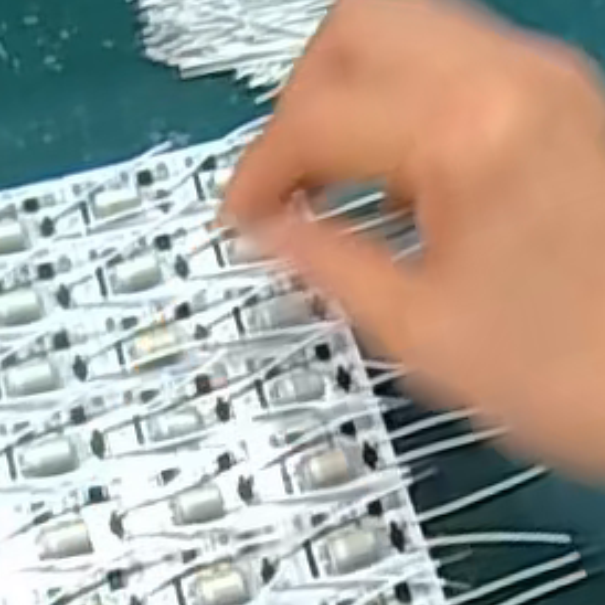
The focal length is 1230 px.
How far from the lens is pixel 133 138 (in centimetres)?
38.3

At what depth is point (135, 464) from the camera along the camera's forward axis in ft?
1.121

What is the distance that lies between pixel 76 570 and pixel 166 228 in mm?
102

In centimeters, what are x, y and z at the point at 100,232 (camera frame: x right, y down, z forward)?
(-6.1, -2.1, 36.7)

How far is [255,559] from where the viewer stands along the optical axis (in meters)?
0.333

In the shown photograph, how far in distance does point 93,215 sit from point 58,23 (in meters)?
0.073

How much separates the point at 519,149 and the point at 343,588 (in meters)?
0.144

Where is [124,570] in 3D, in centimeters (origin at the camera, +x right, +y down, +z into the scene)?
(-4.7, 7.0, 33.1)

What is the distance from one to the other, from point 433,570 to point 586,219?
132 millimetres

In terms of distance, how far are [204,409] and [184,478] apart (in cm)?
2.0

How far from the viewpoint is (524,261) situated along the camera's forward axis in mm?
240

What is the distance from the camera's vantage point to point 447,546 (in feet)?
1.112

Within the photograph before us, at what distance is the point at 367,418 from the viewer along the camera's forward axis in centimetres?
35.1

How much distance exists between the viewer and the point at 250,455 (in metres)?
0.345

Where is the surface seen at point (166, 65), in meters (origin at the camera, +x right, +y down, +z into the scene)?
(-0.044, -0.077, 0.392)

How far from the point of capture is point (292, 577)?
332 millimetres

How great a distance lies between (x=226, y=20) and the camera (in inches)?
15.36
